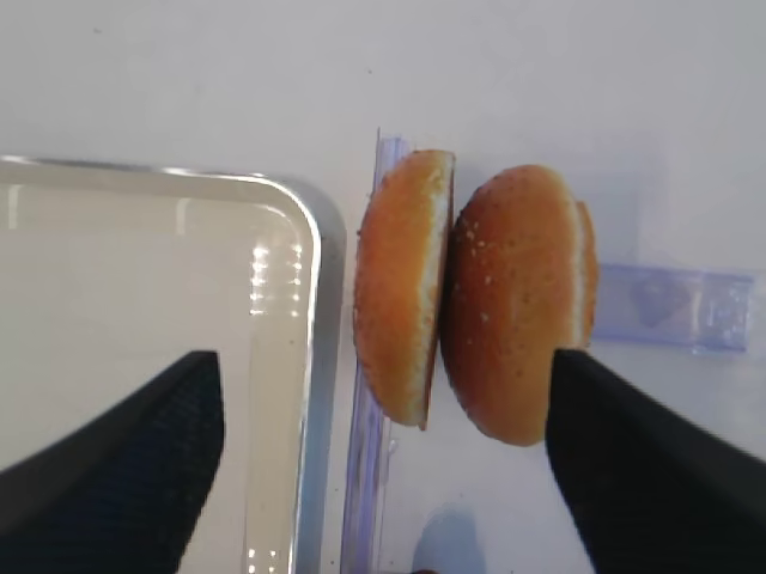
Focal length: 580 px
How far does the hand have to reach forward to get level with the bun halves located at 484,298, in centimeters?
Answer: Approx. 5.2 cm.
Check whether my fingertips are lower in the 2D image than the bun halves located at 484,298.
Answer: Yes.
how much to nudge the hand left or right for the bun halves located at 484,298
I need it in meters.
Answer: 0.030 m to the right.
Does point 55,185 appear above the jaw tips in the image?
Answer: Yes.
